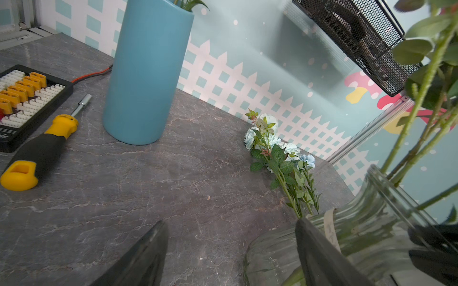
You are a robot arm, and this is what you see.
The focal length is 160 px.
<question>Which way is the vase located at 155,33 from the hand, and how far along each of the hand's axes?</question>
<answer>Left: 8.9 centimetres / up: 10.7 centimetres / forward: 15.7 centimetres.</answer>
